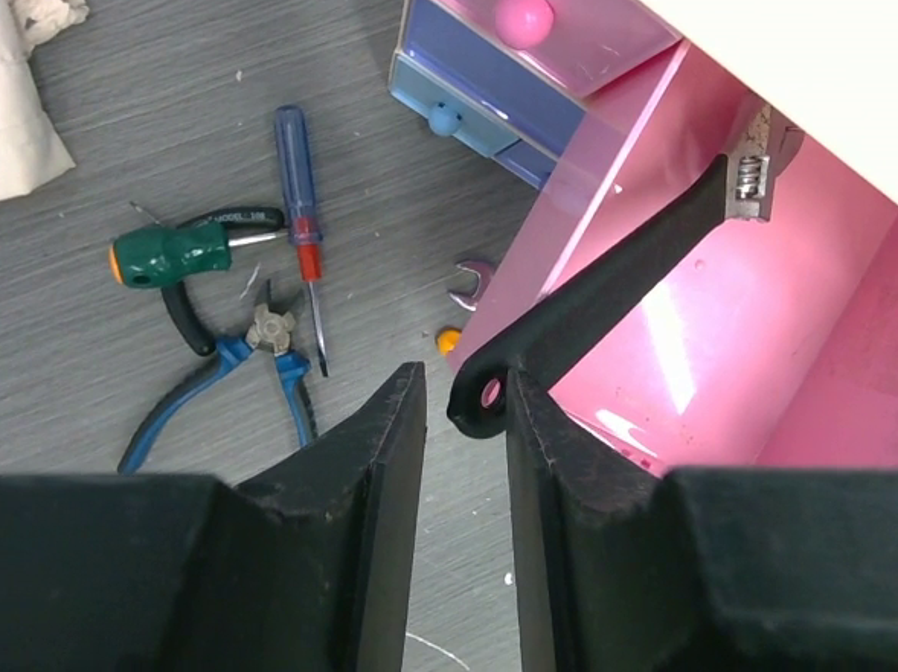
- If you stood in front of the camera, facing it, which way, right or left, would you turn your head to look straight at the pink drawer at x=601, y=35?
a. right
b. left
- b. left
- To move the pink drawer at x=601, y=35 toward the middle of the image, do I slide it left or right?
a. right
b. left
- b. left
